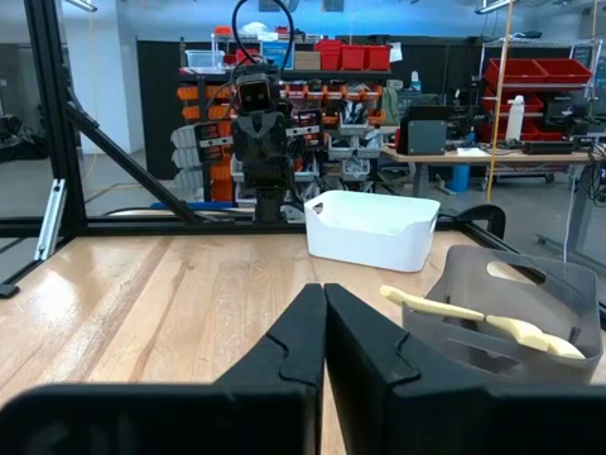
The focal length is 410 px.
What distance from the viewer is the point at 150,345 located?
1.356 ft

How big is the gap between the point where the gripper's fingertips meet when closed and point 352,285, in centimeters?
46.3

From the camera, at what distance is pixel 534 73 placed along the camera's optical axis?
393.3cm

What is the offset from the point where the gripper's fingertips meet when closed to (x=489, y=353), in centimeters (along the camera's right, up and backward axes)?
(13.0, -7.2, -19.2)

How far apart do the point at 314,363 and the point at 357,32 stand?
4.985 m

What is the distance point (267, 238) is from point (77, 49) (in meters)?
5.144

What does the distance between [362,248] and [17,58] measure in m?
5.419

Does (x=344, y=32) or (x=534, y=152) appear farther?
(x=344, y=32)

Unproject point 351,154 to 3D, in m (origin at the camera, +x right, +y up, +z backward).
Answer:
(0.264, 0.400, -2.274)

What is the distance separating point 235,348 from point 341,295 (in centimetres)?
34.6

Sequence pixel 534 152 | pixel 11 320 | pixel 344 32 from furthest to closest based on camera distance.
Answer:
pixel 344 32
pixel 534 152
pixel 11 320

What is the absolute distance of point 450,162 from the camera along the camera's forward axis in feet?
7.445

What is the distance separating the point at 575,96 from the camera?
3730mm

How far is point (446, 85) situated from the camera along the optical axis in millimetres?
4556

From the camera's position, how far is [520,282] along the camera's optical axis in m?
0.459

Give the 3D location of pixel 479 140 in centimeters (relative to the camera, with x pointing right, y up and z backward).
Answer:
(131.3, 64.7, -311.8)

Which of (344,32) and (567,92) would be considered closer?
(567,92)

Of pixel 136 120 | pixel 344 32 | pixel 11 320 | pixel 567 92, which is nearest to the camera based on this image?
pixel 11 320

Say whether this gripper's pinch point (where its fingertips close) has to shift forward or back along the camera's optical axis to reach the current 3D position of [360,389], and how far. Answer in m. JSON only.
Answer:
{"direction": "back", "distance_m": 0.038}

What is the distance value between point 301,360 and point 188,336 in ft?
1.316

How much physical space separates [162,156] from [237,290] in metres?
4.434

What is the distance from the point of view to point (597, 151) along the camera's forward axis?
8.181 ft

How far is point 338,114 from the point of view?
229.0 cm

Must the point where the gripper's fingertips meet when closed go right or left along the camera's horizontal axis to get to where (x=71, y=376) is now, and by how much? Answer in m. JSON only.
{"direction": "left", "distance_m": 0.221}

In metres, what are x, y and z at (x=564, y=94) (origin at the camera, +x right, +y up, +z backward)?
(2.394, 1.221, -3.840)

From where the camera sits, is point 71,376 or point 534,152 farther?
point 534,152

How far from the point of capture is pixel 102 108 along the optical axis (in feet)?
15.744
